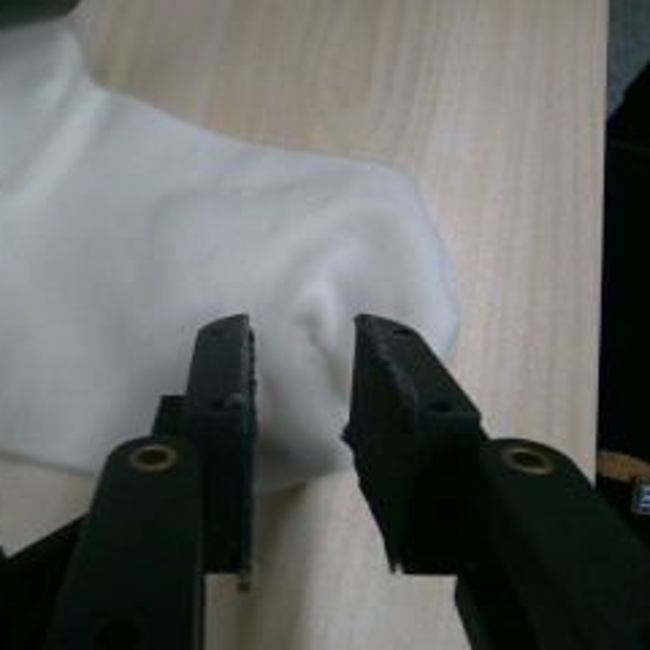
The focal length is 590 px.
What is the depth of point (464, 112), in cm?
15.3
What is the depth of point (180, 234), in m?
0.136
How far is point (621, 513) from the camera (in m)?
0.217
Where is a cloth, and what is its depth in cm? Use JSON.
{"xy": [66, 226], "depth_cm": 13.3}
